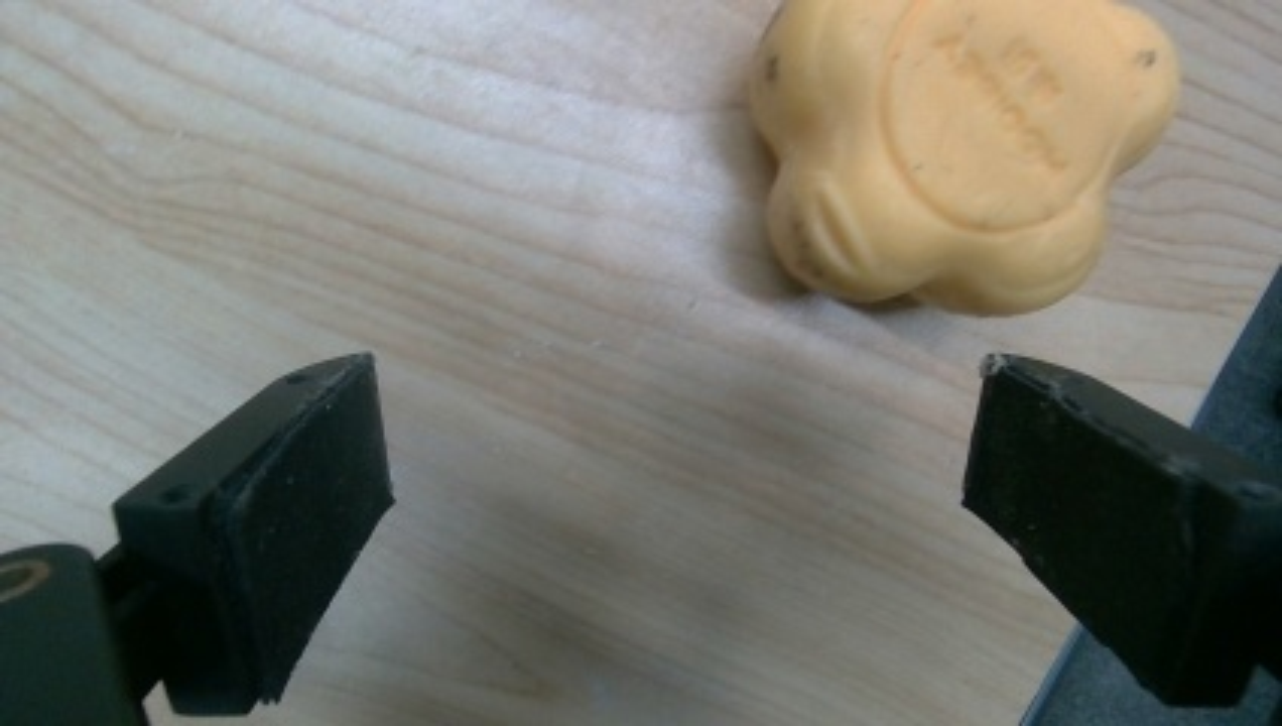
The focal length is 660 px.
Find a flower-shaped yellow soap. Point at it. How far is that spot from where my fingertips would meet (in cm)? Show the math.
Where the fingertips would meet: pixel (691, 400), depth ≈ 11.2 cm
Flower-shaped yellow soap: pixel (953, 113), depth ≈ 9.4 cm
Forward = object depth − fingertip depth = 9.4 − 11.2 = -1.8 cm
Right of the fingertips ≈ 3.6 cm
Down from the fingertips ≈ -4.2 cm
Total distance = √(forward² + right² + down²) = √((-1.8)² + 3.6² + (-4.2)²) = 5.8 cm
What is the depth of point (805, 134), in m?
0.10
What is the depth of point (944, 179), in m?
0.10
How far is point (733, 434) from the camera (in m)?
0.13
